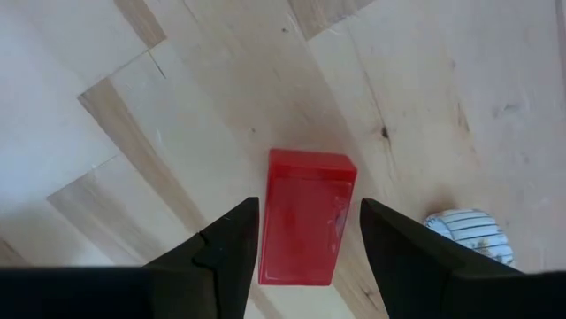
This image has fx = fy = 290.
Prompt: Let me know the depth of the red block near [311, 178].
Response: 11 centimeters.

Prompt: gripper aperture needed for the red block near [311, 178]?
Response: 3 centimeters.

